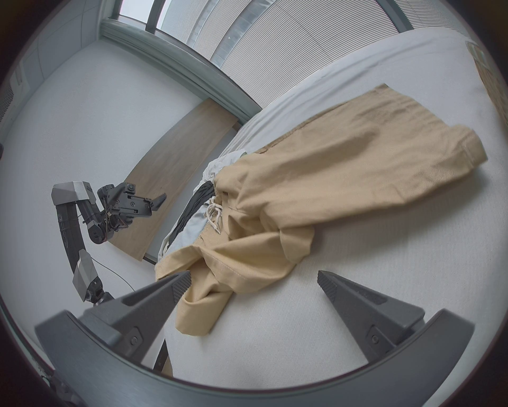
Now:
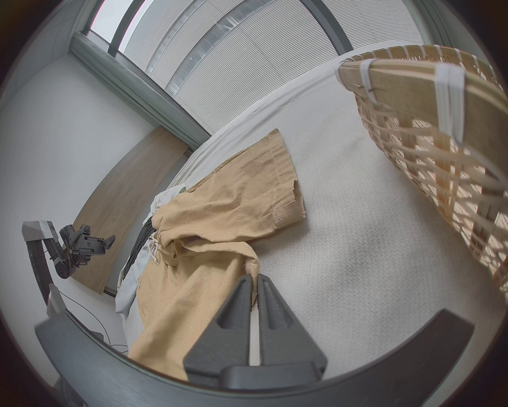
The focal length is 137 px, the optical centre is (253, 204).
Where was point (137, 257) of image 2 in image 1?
[187, 225]
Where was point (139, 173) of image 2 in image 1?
[188, 143]
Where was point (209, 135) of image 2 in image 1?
[261, 107]
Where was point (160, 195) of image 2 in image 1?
[215, 162]
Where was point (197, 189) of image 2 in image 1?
[271, 149]
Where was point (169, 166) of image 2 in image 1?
[218, 138]
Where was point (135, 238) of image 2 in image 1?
[183, 205]
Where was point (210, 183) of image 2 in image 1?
[295, 139]
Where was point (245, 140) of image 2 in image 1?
[333, 97]
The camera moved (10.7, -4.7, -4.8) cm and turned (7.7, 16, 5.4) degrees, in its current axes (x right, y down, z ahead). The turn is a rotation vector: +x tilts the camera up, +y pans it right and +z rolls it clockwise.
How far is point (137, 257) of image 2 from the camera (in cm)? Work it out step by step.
Same point in image 1: (187, 225)
Lens distortion: too large to triangulate
Depth ≈ 41.3 cm
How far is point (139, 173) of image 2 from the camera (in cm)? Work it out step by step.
Same point in image 1: (188, 143)
Lens distortion: too large to triangulate
Depth ≈ 90.0 cm
